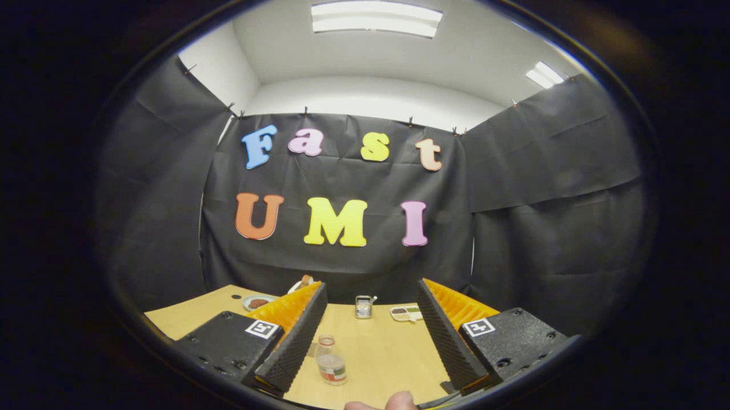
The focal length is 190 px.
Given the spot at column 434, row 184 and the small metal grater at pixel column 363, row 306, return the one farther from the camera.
the spot at column 434, row 184
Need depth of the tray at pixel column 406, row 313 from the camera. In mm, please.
about 694 millimetres
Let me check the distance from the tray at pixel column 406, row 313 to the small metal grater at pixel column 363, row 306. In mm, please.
about 196 millimetres
